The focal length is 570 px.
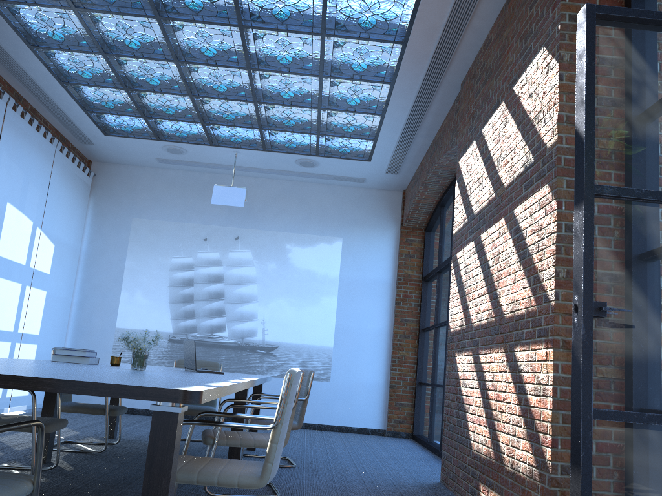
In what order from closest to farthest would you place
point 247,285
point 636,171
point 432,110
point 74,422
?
point 636,171
point 432,110
point 74,422
point 247,285

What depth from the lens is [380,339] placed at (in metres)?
9.22

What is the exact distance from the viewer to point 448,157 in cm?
683

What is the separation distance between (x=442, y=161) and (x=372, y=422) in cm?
427

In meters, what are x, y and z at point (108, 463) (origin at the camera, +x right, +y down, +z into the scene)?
(-1.87, 1.62, 4.82)

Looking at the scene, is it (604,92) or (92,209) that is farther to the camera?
(92,209)

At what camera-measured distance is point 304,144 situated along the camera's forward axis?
8049mm

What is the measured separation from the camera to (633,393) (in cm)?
207

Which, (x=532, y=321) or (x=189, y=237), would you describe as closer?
(x=532, y=321)

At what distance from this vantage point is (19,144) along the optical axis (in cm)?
709

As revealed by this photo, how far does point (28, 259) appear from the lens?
7.56 metres

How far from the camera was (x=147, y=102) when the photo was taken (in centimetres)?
713

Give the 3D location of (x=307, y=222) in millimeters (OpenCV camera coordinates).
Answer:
(-391, -802, 9489)

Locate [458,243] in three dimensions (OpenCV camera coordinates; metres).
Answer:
(1.22, -0.26, 5.49)

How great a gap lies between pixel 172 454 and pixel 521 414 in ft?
7.29

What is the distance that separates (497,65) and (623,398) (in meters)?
3.43

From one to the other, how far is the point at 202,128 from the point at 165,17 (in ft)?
8.27

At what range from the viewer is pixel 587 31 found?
7.44 feet

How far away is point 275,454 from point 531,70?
9.88ft

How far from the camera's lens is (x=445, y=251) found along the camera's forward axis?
8.19 m

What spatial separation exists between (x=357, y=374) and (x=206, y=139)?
426cm

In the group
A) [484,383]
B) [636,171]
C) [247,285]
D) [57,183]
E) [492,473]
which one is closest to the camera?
[636,171]
